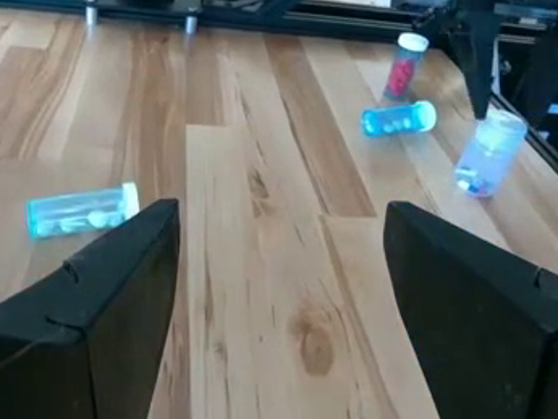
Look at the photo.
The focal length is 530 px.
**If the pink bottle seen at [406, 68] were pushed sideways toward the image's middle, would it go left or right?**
left

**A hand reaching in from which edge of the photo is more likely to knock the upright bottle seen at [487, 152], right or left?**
right

